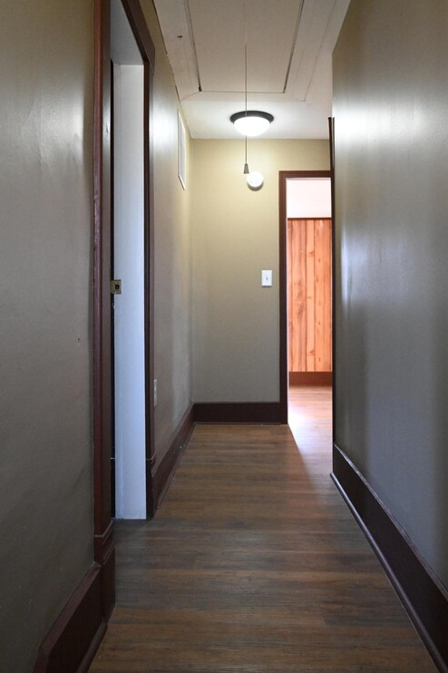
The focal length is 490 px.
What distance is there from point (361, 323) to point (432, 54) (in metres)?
1.10

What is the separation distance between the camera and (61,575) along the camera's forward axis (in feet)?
3.86

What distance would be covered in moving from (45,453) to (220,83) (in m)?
2.79

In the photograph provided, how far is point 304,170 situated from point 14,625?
153 inches

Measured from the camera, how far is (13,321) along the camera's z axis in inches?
35.7

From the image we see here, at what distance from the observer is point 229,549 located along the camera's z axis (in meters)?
1.93

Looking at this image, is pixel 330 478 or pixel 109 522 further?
pixel 330 478

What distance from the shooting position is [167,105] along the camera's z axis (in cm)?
278

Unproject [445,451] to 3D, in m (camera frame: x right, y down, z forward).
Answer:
(0.56, 0.29, 1.27)

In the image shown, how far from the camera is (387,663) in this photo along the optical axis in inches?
51.1

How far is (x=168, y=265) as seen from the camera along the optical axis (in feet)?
9.48

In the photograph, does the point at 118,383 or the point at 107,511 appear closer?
the point at 107,511

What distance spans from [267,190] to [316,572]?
3.16 metres

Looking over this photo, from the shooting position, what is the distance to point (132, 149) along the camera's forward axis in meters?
2.13

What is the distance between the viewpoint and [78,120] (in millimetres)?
1250

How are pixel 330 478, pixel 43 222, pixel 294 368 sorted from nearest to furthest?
pixel 43 222, pixel 330 478, pixel 294 368

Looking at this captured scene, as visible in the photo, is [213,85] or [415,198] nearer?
[415,198]

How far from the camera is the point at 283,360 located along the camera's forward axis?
4.16 m

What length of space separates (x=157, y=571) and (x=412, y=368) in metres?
1.11

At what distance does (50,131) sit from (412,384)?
3.94ft

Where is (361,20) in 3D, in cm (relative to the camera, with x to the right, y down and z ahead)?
(60, -137, 204)

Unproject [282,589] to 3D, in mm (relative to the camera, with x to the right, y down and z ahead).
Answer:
(190, 813, 1655)

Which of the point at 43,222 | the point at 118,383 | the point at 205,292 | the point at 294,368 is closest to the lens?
the point at 43,222
